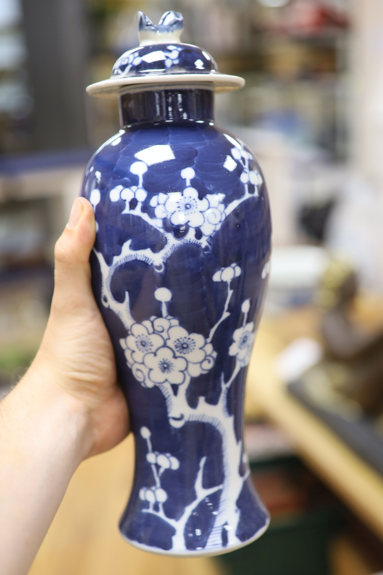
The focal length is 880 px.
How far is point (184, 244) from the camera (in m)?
0.447
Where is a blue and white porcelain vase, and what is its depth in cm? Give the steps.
Pixel: (178, 293)
Edge pixels: (166, 15), (198, 555)
Size in the image = √((198 − 166)² + (555 − 15)²) = 541 px
True size ≈ 28.9 cm
Distance from the camera = focal length × true size ÷ size in the image = 880 × 28.9 ÷ 541 = 47.0 cm
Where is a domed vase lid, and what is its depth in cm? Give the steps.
Pixel: (163, 61)
Edge pixels: (88, 86), (243, 78)
Size in the image = √((243 − 88)² + (86 − 78)²) = 155 px
True size ≈ 8.2 cm
Distance from the camera = focal length × true size ÷ size in the image = 880 × 8.2 ÷ 155 = 46.6 cm
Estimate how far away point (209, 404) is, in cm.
48.4
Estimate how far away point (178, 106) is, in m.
0.470
